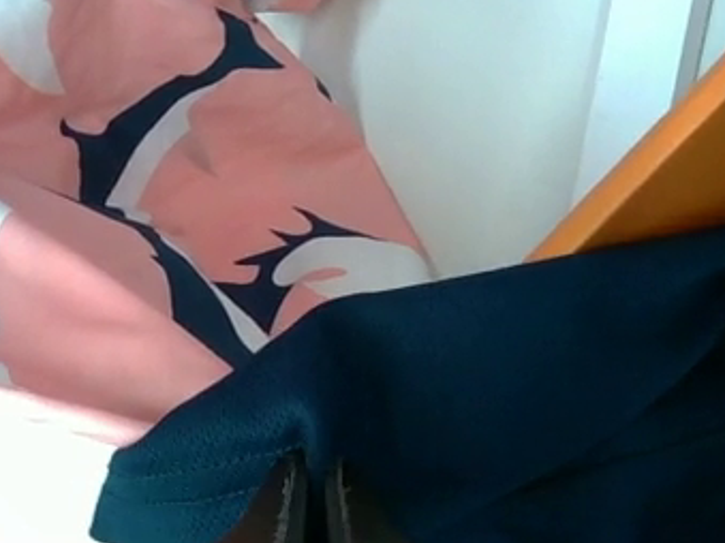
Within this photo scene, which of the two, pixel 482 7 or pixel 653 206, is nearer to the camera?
pixel 653 206

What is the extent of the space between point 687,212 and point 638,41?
0.155 meters

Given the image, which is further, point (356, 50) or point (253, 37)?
point (356, 50)

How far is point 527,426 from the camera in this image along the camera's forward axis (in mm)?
155

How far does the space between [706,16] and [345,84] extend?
0.152m

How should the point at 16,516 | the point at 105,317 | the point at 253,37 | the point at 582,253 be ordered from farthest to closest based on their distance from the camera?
the point at 16,516
the point at 253,37
the point at 105,317
the point at 582,253

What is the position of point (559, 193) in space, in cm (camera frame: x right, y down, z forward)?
(7.6, -3.0, 33.5)

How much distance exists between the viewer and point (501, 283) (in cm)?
15.7

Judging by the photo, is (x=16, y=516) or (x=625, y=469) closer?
(x=625, y=469)

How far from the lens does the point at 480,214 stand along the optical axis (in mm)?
351

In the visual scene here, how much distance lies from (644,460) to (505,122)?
203mm

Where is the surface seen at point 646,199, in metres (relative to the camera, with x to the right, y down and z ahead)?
(0.054, -0.013, 0.163)

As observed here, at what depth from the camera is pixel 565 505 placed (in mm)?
163

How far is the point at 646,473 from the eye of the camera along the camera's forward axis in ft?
0.563

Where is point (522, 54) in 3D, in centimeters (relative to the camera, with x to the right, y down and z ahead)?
(6.4, -8.6, 35.1)

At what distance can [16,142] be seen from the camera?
0.922 feet

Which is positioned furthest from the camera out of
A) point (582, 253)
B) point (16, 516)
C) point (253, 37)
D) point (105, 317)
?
point (16, 516)

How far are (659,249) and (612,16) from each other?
17.5cm

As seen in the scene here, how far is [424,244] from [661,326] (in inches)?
7.65

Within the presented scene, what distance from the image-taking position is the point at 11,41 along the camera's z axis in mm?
287

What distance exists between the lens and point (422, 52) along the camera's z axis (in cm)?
37.4

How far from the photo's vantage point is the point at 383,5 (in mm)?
387

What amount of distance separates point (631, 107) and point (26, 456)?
36.9cm
